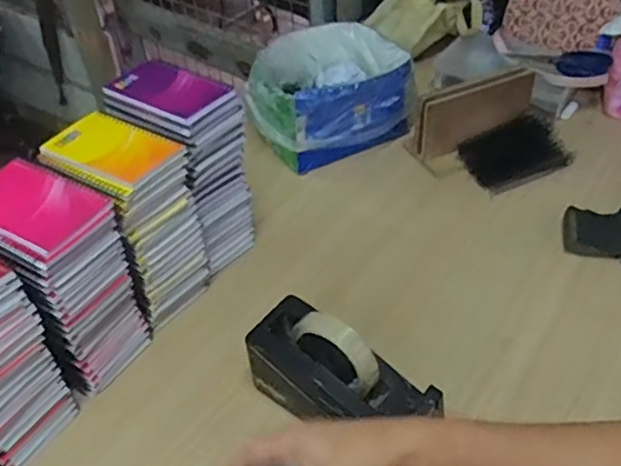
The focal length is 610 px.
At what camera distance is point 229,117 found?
2.330ft

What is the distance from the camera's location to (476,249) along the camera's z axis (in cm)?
86.2

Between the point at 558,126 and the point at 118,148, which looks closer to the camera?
the point at 118,148

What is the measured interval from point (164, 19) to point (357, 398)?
187.8 centimetres

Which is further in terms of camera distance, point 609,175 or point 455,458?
point 609,175

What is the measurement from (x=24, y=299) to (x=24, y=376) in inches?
3.52

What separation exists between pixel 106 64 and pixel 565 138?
2016 millimetres

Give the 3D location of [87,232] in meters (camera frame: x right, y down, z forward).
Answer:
(-0.209, 0.000, 0.572)

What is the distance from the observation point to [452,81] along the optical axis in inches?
45.50

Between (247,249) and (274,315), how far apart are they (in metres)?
0.233

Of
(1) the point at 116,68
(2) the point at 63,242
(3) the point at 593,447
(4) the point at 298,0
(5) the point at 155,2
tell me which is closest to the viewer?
(3) the point at 593,447

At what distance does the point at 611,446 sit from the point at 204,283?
540mm

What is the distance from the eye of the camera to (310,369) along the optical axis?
61.1 centimetres

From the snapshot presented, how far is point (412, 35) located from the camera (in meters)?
1.213

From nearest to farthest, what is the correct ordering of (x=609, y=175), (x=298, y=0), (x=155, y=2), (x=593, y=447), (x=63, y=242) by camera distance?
(x=593, y=447), (x=63, y=242), (x=609, y=175), (x=298, y=0), (x=155, y=2)

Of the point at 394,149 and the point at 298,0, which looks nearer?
the point at 394,149

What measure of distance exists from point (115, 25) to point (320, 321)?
6.988ft

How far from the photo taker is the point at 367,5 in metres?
1.492

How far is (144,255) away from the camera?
66.6cm

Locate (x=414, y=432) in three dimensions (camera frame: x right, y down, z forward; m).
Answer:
(0.070, 0.134, 0.409)

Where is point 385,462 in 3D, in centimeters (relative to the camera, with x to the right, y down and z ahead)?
(5.0, 15.3, 40.6)

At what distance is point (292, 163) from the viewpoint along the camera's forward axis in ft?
3.284

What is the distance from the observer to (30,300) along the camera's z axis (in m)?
0.558
